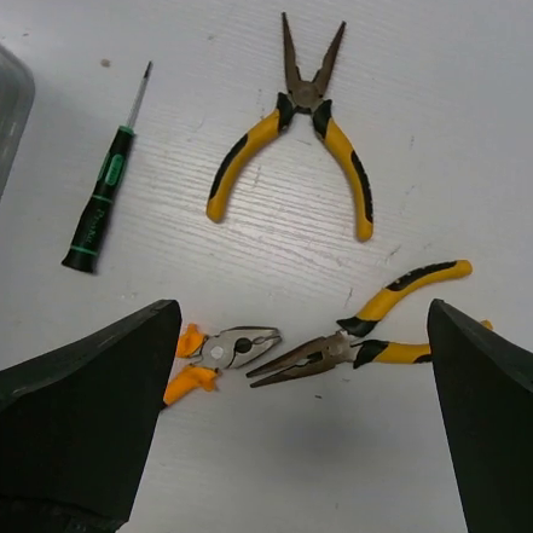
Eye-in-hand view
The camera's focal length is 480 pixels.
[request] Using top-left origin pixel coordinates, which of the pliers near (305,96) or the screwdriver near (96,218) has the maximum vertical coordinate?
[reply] the screwdriver
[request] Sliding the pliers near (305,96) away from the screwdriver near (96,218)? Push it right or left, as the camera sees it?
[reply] right
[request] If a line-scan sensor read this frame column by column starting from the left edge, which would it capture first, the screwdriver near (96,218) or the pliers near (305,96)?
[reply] the screwdriver
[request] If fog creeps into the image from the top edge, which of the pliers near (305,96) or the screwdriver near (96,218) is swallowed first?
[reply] the pliers
